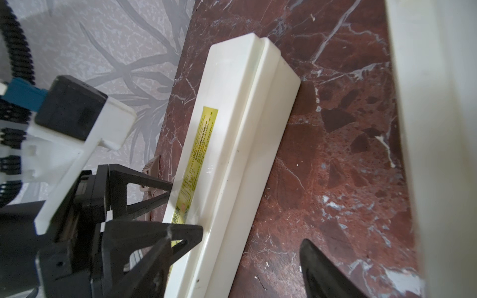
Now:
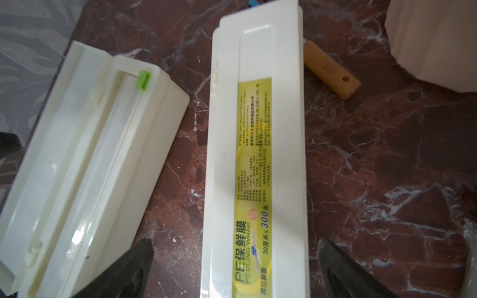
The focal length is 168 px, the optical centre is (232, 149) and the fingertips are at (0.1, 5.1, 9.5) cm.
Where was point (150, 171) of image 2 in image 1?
[261, 171]
